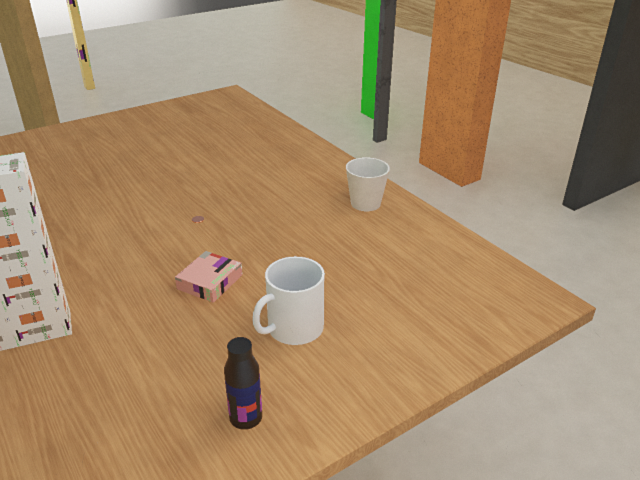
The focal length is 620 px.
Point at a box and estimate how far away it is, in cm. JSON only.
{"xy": [209, 276], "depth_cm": 103.5}
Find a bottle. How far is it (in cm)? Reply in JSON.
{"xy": [242, 384], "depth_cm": 76.2}
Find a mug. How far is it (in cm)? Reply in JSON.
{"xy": [293, 308], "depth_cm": 90.0}
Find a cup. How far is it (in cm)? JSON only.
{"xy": [366, 187], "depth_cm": 122.1}
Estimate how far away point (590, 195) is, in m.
2.62
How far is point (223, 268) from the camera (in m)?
1.05
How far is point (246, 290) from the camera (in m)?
1.05
